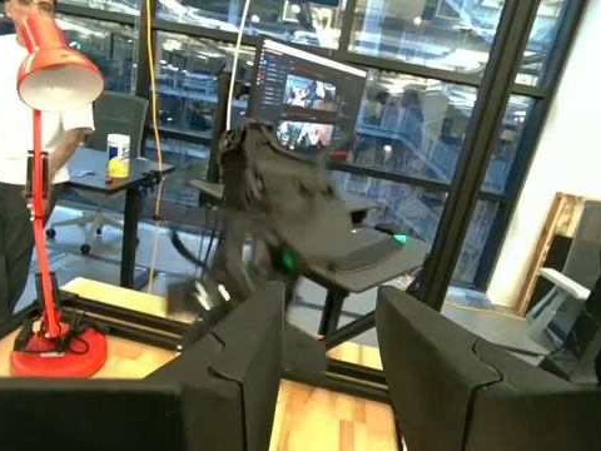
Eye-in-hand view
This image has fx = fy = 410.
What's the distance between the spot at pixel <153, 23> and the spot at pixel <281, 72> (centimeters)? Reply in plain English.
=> The straight-line distance between the spot at pixel <153, 23> and the spot at pixel <281, 72> is 236.3cm.
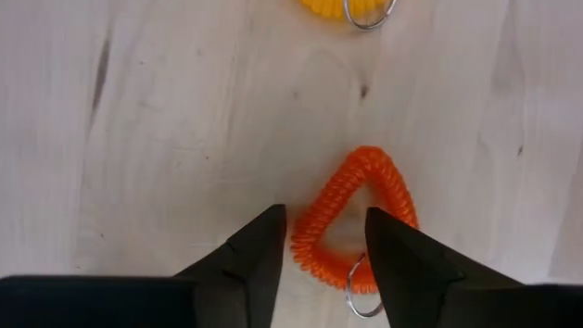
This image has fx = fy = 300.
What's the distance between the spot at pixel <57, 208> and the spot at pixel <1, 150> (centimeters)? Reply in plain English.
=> The straight-line distance between the spot at pixel <57, 208> and the spot at pixel <1, 150> is 2.2cm.
